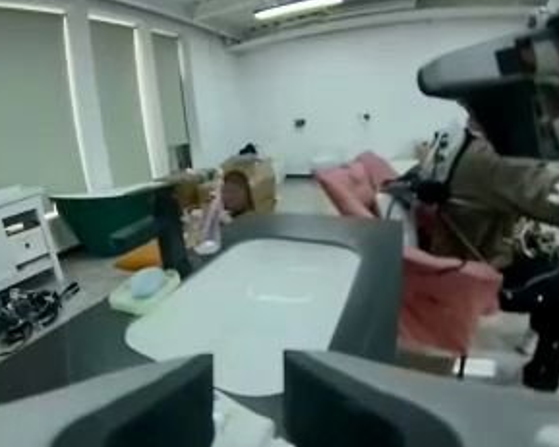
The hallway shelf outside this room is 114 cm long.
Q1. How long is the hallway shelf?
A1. The hallway shelf is 114 cm long.

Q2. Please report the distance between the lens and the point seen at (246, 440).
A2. About 210 mm.

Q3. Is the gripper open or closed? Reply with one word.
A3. Open

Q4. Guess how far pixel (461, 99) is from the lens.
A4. About 189 mm.

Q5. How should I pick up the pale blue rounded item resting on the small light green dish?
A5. Grip it gently from both sides.

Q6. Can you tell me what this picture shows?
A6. A robot gripper's view of a dark table with a white inset surface, in a bright room with covered windows, a pink chair and assorted clutter.

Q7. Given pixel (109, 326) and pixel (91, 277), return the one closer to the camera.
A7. Pixel (109, 326).

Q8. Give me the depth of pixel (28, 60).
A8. About 1822 mm.

